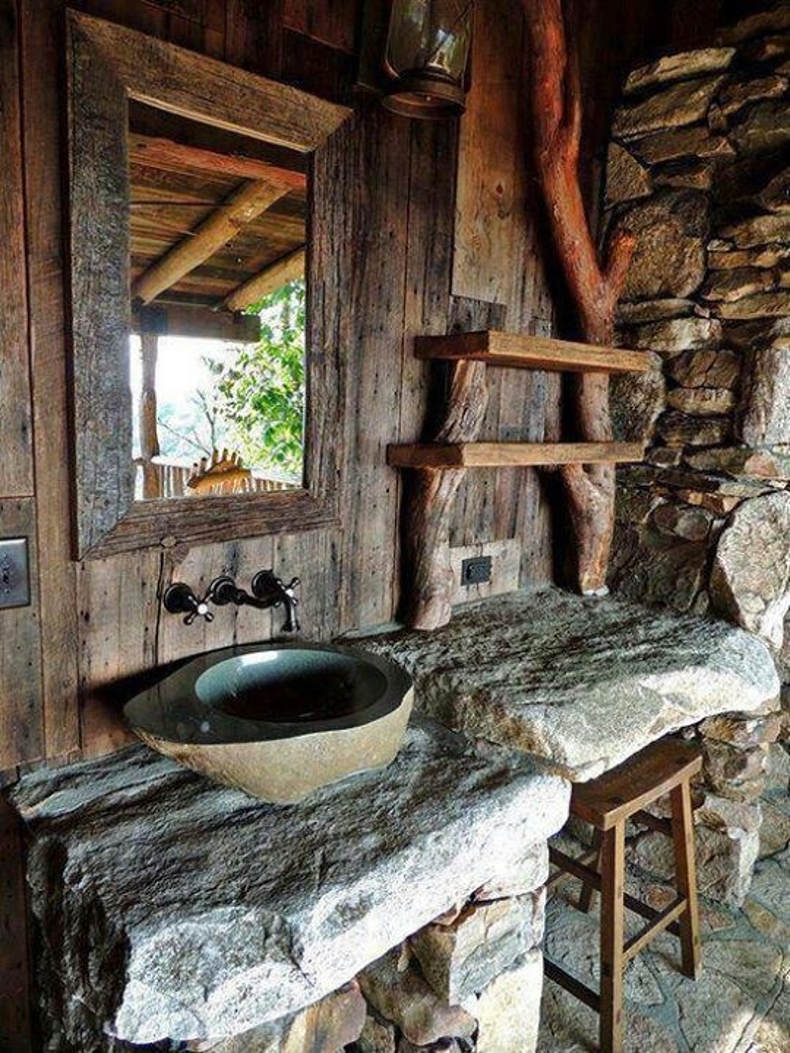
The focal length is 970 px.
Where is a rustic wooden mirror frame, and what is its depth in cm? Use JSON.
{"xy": [107, 288], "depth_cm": 170.1}
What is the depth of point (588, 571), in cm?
258.7
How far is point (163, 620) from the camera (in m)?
1.867
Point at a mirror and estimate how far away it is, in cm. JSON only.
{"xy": [196, 297], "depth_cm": 184.5}
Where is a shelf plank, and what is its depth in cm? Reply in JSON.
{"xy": [509, 454], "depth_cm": 222.3}
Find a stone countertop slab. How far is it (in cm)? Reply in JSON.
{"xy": [255, 879], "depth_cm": 147.0}
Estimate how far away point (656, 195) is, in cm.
246.0
